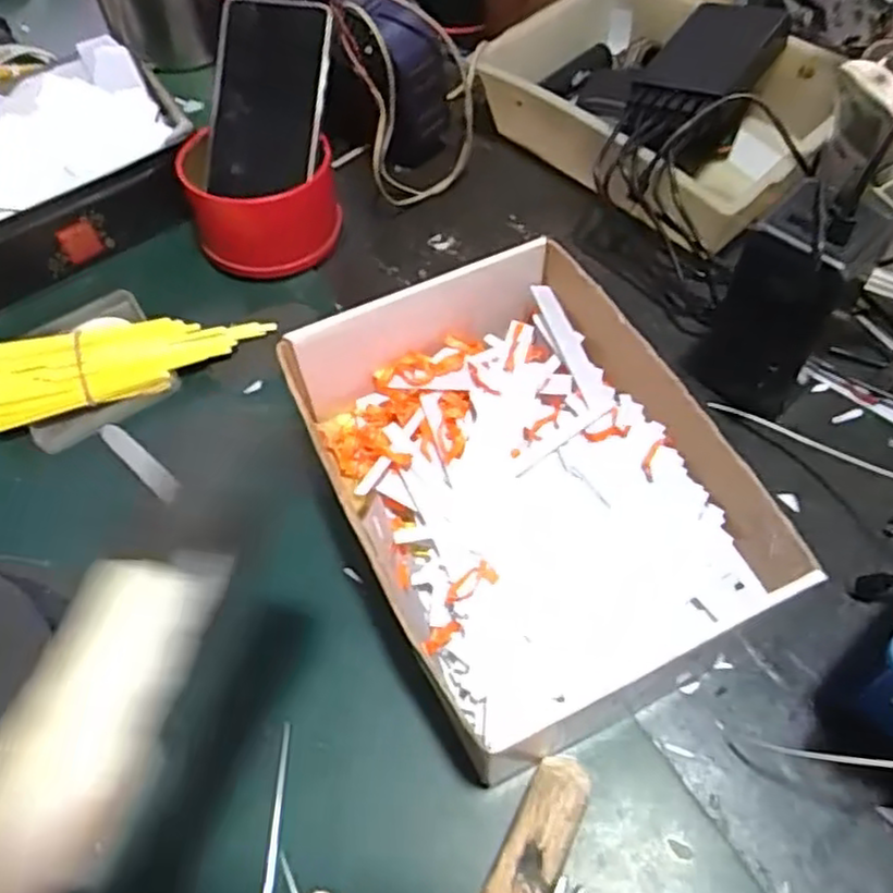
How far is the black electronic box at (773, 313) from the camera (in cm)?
42.6
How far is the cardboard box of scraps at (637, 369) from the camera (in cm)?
41.0
